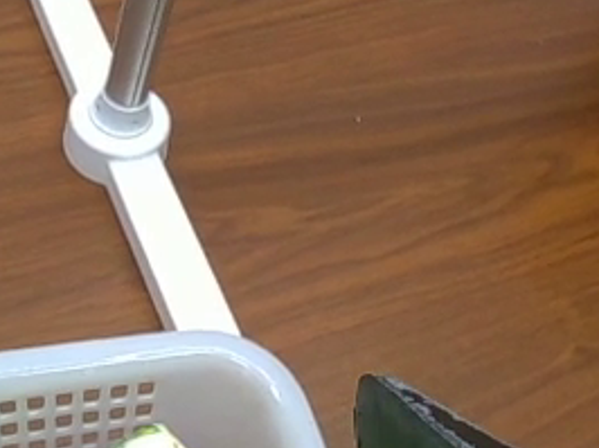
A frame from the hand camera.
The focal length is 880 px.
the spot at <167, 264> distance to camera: 43.9 cm
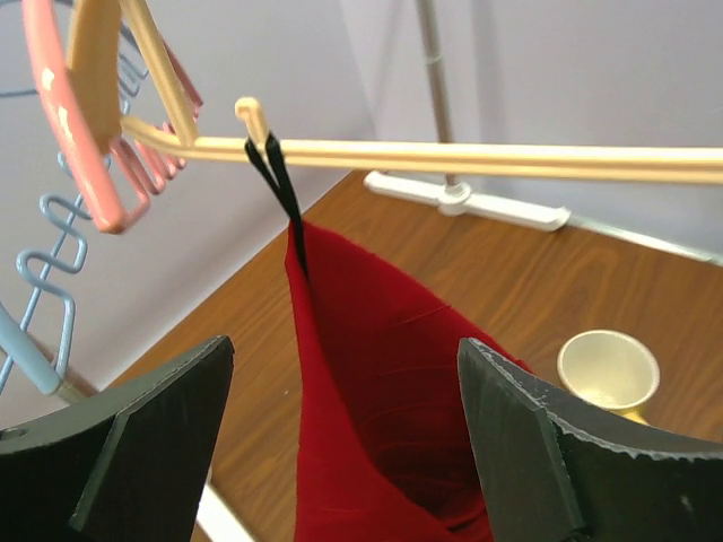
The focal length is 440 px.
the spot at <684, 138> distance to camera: 54.2 cm
